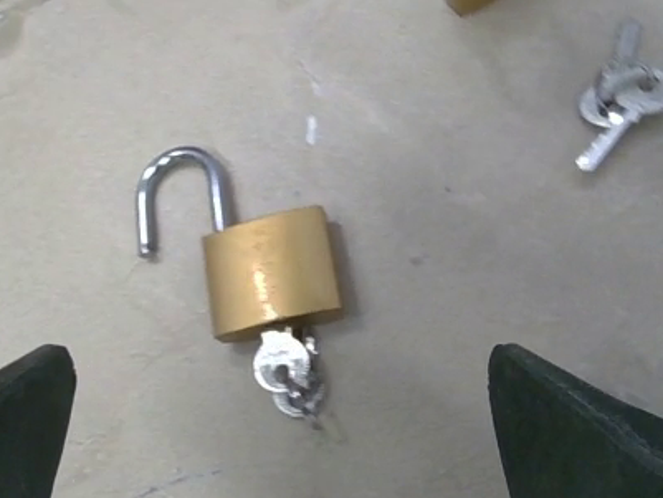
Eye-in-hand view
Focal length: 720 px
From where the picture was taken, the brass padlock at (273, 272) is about 20 cm away.
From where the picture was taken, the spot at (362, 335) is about 20 cm away.
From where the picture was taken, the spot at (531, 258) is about 20 cm away.
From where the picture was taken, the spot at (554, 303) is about 19 cm away.
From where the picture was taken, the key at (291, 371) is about 20 cm away.
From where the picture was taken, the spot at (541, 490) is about 12 cm away.
